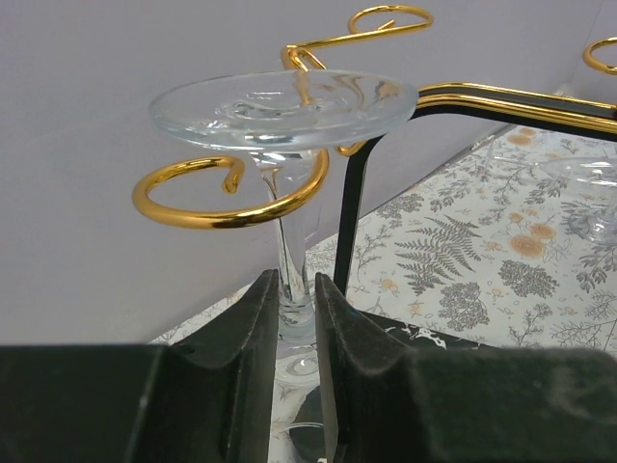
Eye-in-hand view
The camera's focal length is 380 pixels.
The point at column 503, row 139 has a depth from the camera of 26.8 inches.
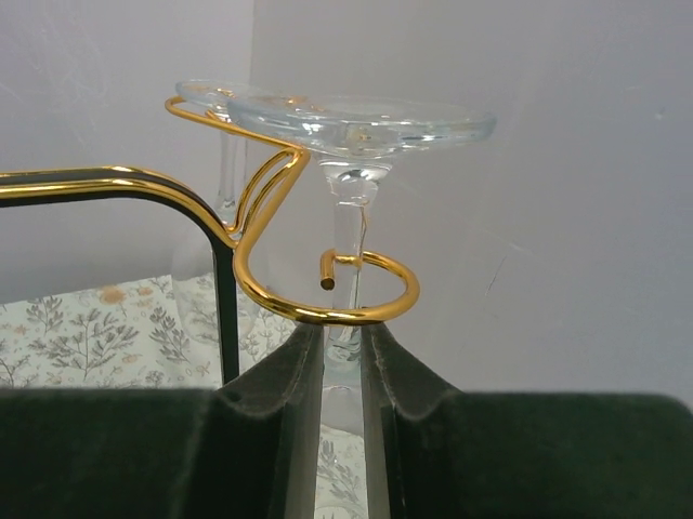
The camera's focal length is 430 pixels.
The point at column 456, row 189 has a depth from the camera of 13.2 inches.
